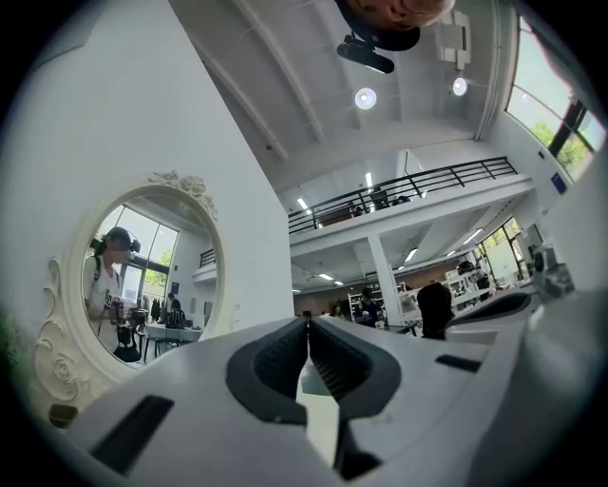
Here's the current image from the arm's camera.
Depth to the spot at pixel (230,138), please. No need to be exact.
about 0.8 m
Is it the case that the spot at pixel (379,224) lies farther from the camera than the spot at pixel (387,251)?
no
In this picture, how far from the camera is the spot at pixel (265,140)? No need to be exact.
about 3.8 m
Which is further into the scene, the spot at pixel (318,143) or the spot at pixel (263,346)?
the spot at pixel (318,143)
The spot at pixel (199,219) — depth? No need to be exact.
about 0.5 m
